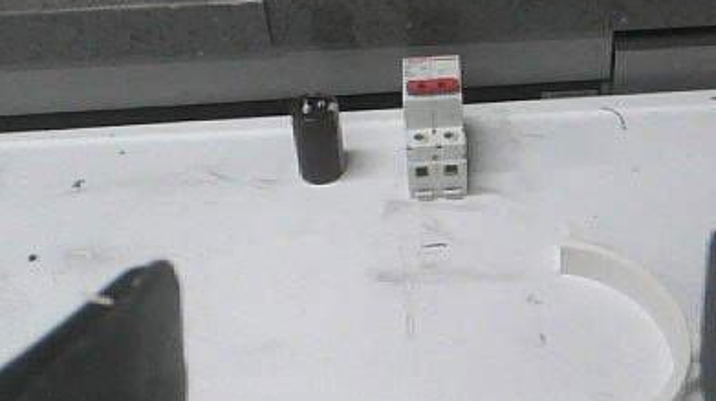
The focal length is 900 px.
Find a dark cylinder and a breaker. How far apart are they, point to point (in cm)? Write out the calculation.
Dark cylinder: pixel (314, 112), depth: about 53.9 cm
Breaker: pixel (431, 79), depth: about 52.5 cm
Gap across the image: about 7.3 cm
Depth gap = 53.9 - 52.5 = 1.4 cm
Straight-line distance = sqrt(gap across the image^2 + depth gap^2) = sqrt(7.3^2 + 1.4^2) = 7.4 cm
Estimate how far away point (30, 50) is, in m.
0.584
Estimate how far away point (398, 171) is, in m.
0.570
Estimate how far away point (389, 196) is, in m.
0.551
